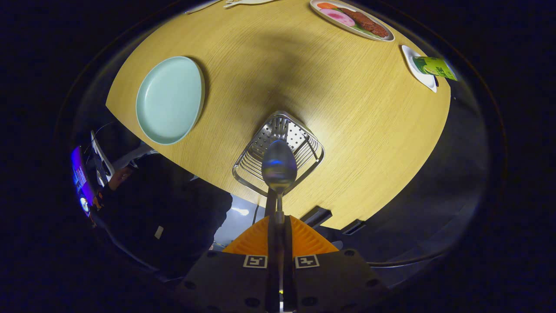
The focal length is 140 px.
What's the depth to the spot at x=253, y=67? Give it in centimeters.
Around 17.8 cm.
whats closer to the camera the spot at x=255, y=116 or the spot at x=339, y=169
The spot at x=255, y=116.
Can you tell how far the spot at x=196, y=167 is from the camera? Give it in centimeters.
Around 28.0 cm.
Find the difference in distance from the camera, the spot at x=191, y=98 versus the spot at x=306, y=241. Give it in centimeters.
Around 10.4 cm.
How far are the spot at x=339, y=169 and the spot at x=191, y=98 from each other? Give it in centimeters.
Around 32.1 cm.
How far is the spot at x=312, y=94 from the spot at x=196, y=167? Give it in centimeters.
Around 28.7 cm.
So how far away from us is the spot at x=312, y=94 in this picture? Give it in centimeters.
Around 20.1 cm.
